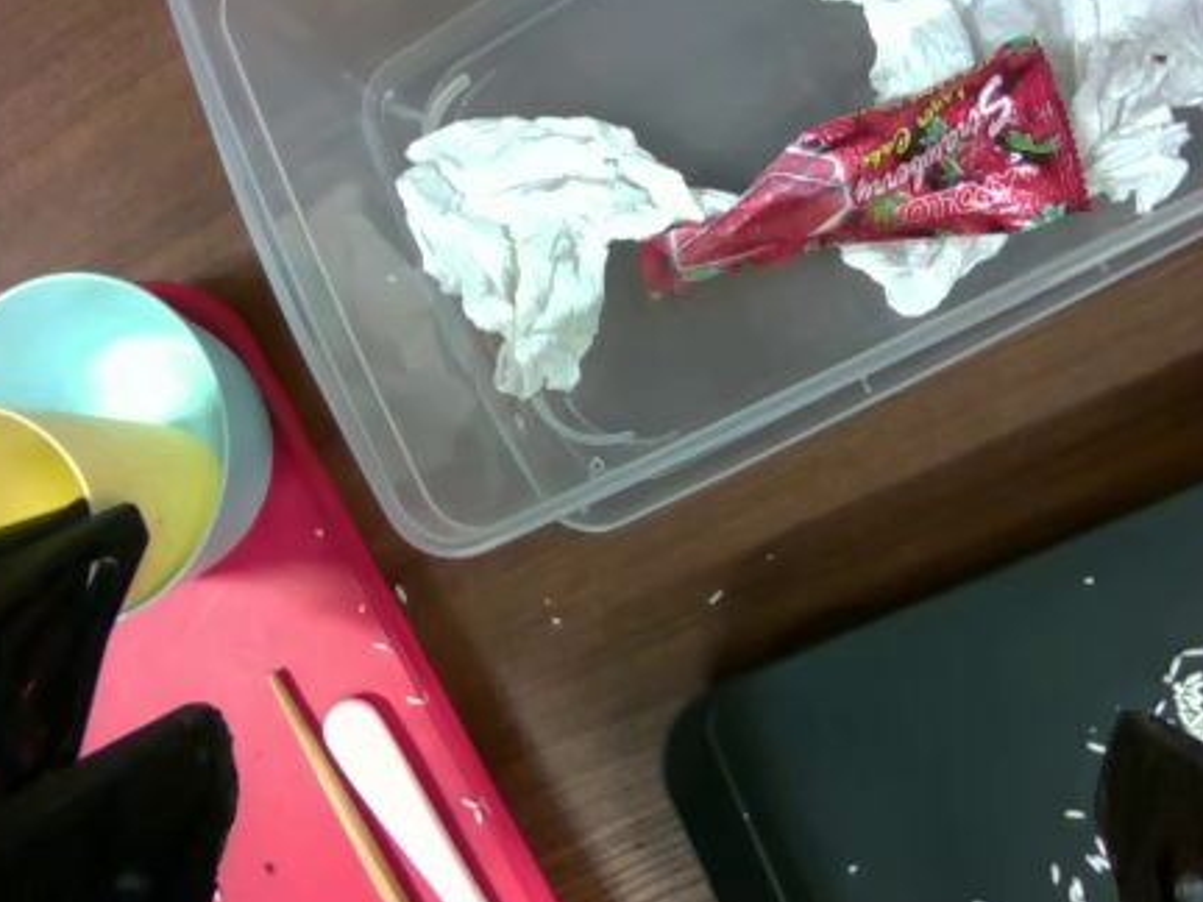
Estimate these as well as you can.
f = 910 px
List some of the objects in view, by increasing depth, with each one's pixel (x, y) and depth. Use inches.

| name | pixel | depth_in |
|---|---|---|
| red candy wrapper | [989, 148] | 10.5 |
| crumpled white tissue | [516, 221] | 11.7 |

